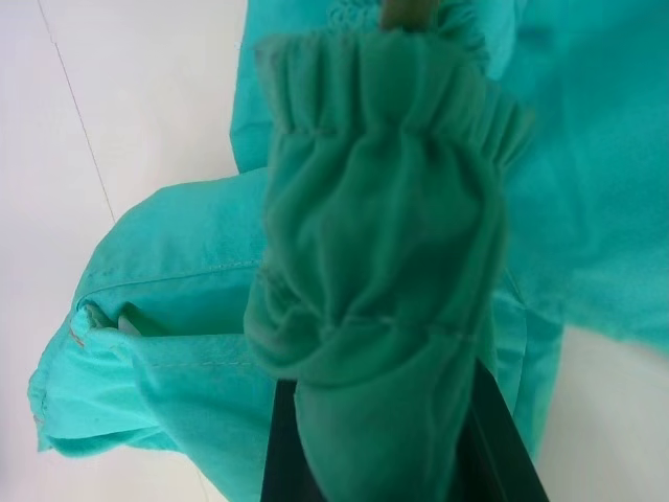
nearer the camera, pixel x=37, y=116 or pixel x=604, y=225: pixel x=604, y=225
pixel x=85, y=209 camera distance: 251 millimetres
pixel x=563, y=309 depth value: 125 millimetres
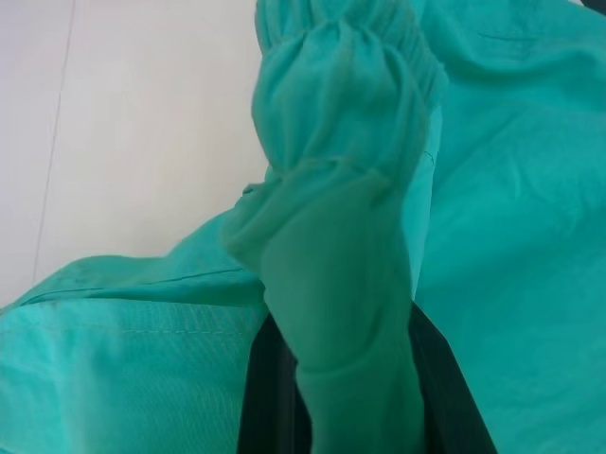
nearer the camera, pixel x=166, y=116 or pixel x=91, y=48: pixel x=166, y=116
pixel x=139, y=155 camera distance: 260 millimetres
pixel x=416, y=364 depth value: 67 millimetres
